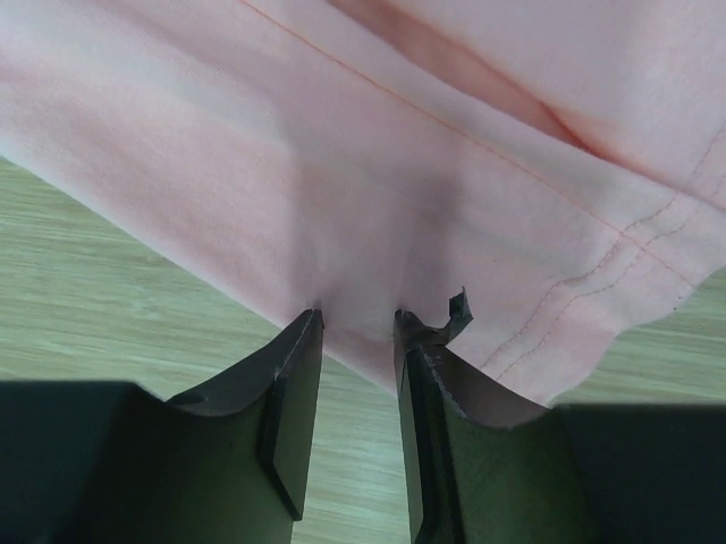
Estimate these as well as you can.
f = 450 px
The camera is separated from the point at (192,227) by 14.7 centimetres.
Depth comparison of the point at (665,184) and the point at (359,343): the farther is the point at (359,343).
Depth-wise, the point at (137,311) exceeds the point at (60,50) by 3.8 centimetres.
